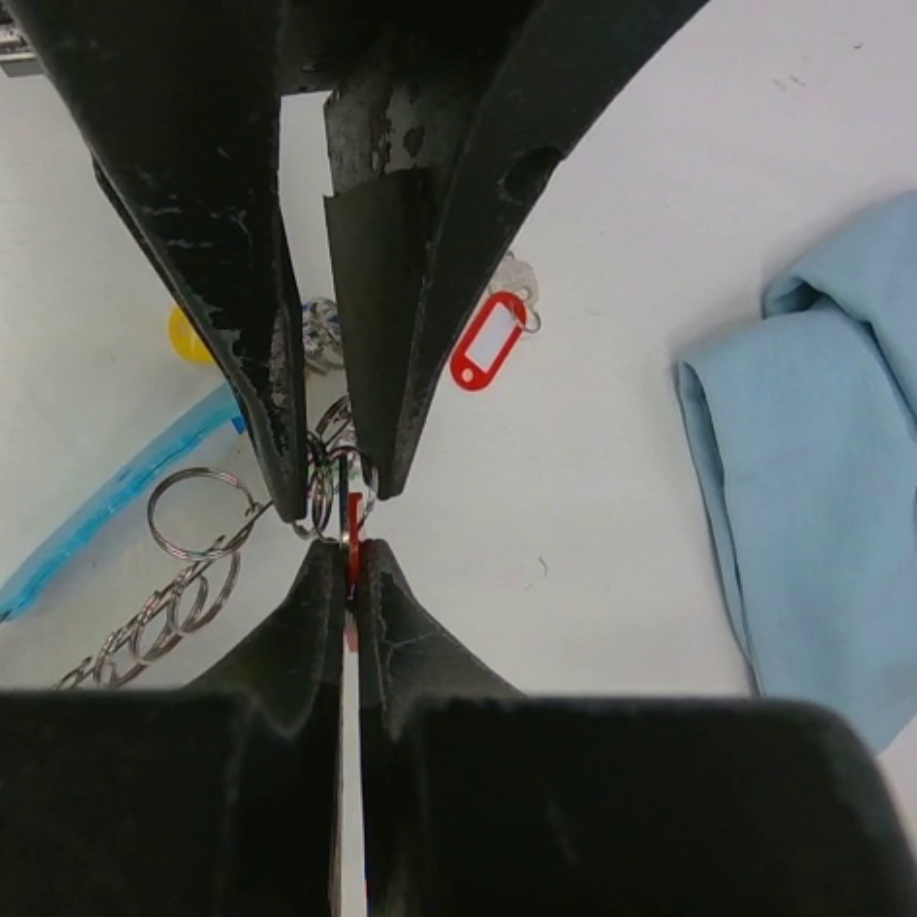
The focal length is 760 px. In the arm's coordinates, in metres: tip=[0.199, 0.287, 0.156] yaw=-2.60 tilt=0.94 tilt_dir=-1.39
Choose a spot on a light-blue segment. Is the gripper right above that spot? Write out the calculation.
Light-blue segment: at (101, 508)
Where the gripper would land: (182, 502)
Gap right in the image: about -0.029 m
Gap up in the image: about -0.001 m
Image right, in the arm's axes = (cos(yaw), sin(yaw)) = (cos(-2.60), sin(-2.60)) = (-0.857, -0.516)
Image up, in the arm's axes = (-sin(yaw), cos(yaw)) = (0.516, -0.857)
Move = gap right * image right + gap up * image up = -0.029 * (-0.857, -0.516) + (-0.001) * (0.516, -0.857) = (0.024, 0.016) m
Goal = tip + move = (0.199, 0.287) + (0.024, 0.016) = (0.223, 0.303) m
Length of the move = sqrt(0.024^2 + 0.016^2) = 0.029 m
Lined up (within 0.02 m)? 0.029 >= 0.02, so no
